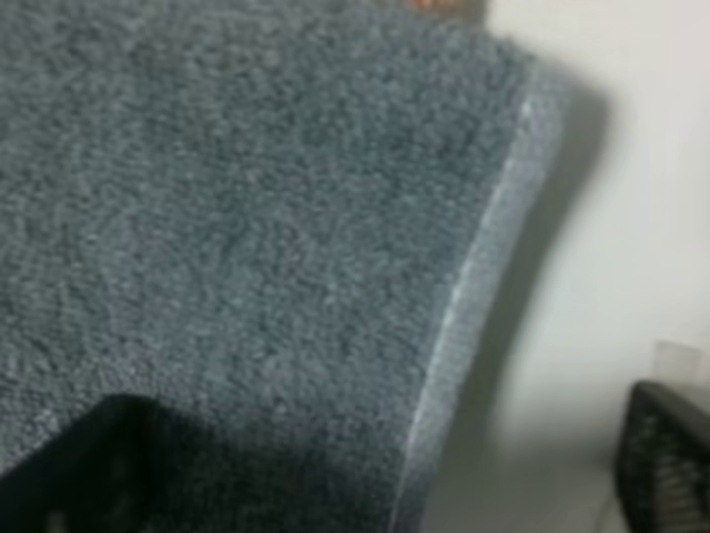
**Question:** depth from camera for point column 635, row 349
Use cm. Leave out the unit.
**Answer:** 10.6

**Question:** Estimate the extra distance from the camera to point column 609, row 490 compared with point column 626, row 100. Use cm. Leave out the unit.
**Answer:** 2.0

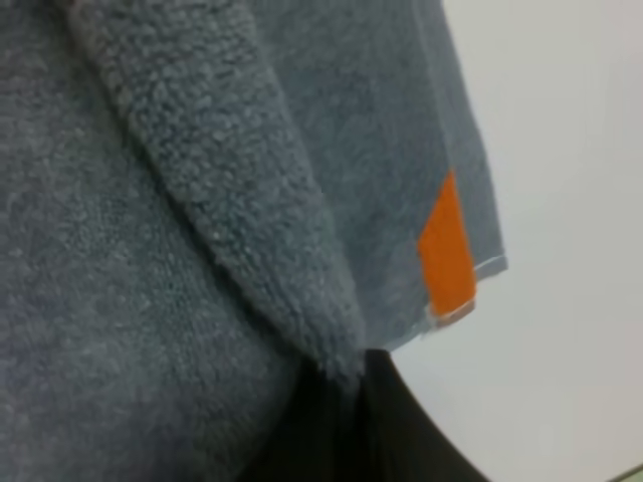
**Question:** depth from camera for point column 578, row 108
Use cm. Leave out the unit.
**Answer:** 20.8

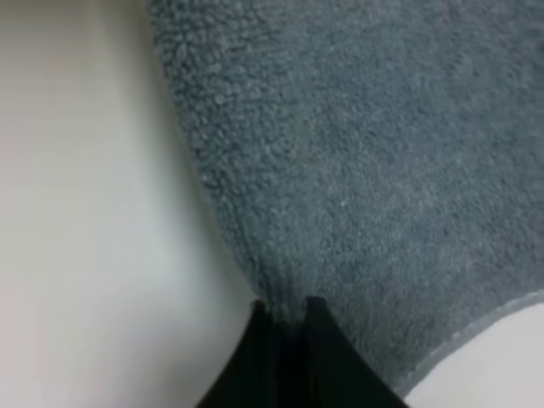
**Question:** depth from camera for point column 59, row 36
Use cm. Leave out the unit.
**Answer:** 15.7

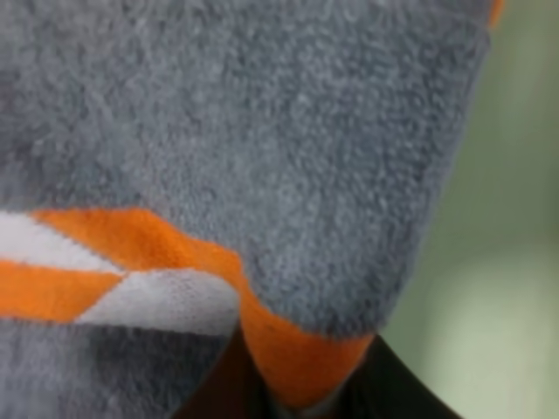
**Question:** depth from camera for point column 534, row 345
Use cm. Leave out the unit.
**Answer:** 22.8

